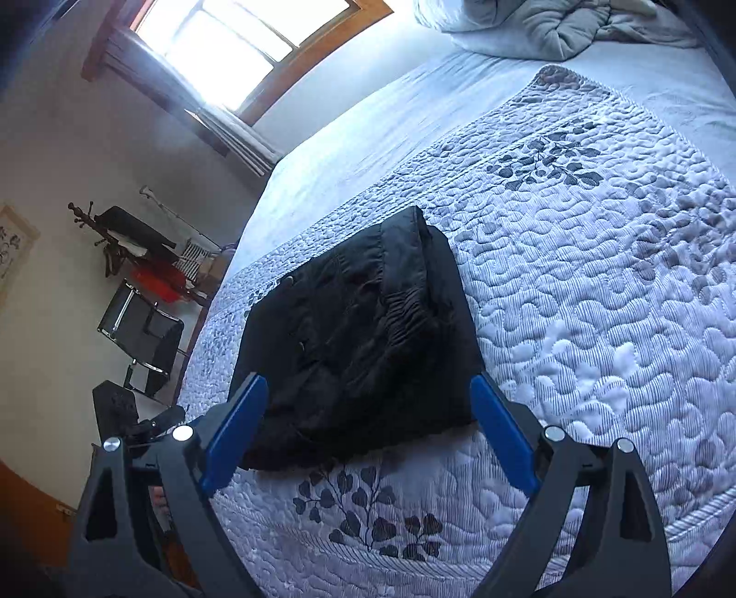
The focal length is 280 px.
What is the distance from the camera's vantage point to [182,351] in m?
2.07

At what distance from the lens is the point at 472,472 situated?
0.19 meters

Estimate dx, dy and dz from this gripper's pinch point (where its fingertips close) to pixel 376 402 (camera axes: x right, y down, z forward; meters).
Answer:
(0.004, 0.041, 0.078)

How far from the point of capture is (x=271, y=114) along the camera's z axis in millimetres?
1677

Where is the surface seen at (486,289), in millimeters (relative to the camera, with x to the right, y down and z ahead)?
(120, -13, 273)

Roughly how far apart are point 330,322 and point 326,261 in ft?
0.24

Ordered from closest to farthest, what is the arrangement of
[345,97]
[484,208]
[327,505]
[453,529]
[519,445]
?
[519,445], [453,529], [327,505], [484,208], [345,97]

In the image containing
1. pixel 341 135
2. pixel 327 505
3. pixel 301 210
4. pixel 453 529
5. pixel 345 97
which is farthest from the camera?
pixel 345 97

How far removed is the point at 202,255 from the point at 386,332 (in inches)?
108.78

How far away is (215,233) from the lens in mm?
2571

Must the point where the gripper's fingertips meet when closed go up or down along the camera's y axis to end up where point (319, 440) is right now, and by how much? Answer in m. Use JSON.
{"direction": "down", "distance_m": 0.089}

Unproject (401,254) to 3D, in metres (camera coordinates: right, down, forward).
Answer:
(0.027, -0.040, 0.236)

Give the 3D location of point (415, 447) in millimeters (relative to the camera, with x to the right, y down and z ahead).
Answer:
(43, 136, 237)

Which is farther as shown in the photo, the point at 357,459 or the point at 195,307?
the point at 195,307

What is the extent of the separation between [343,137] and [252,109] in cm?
131.0

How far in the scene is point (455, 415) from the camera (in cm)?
19.3

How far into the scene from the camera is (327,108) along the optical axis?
1644 mm

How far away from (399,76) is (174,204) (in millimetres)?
2338

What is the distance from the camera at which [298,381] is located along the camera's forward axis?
275 mm

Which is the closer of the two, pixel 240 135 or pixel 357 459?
pixel 357 459

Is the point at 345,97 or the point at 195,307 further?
the point at 195,307

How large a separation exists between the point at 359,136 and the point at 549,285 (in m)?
0.91

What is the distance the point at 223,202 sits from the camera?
232.3 cm

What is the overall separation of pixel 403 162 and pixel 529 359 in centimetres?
53.0

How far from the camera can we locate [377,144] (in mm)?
748

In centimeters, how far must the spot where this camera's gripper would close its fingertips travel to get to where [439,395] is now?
8.8

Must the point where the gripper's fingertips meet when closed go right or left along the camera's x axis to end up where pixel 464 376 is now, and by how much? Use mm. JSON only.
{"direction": "right", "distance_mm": 67}
